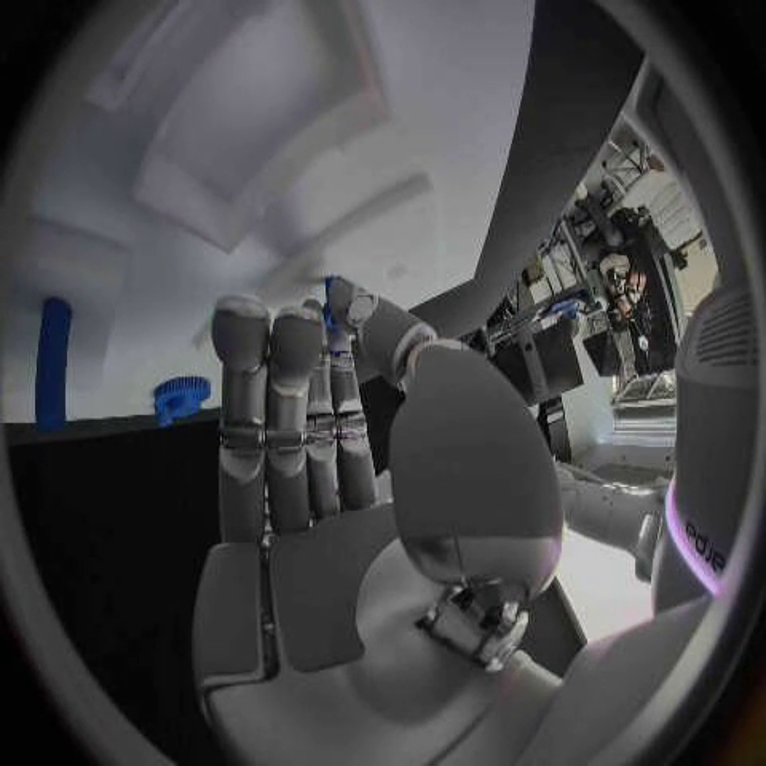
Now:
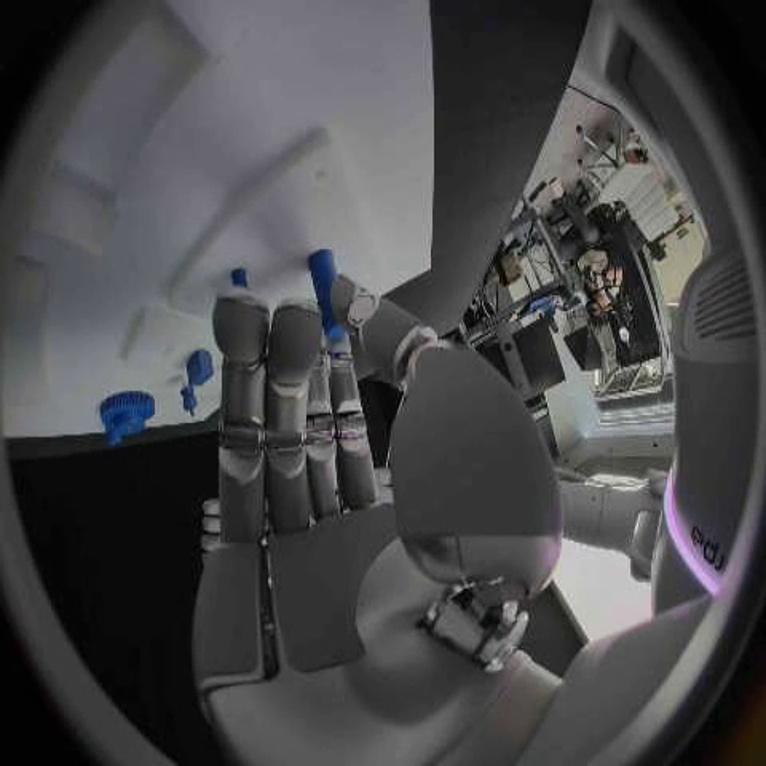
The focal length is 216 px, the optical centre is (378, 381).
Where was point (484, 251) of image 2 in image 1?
[521, 263]
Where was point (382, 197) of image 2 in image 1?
[455, 219]
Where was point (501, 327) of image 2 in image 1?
[523, 328]
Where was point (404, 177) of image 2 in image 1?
[475, 206]
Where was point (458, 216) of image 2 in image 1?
[506, 234]
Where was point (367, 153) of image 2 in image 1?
[454, 186]
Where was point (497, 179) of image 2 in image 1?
[542, 206]
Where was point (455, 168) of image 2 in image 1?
[513, 198]
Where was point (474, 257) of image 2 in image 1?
[511, 267]
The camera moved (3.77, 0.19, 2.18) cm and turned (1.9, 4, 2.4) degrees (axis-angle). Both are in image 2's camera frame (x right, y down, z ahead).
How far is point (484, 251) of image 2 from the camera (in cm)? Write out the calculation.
In image 1: (521, 263)
Lens distortion: too large to triangulate
Depth by eye ~ 23.4 cm
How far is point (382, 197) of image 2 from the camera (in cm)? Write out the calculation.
In image 1: (455, 219)
Lens distortion: too large to triangulate
Depth by eye ~ 11.1 cm
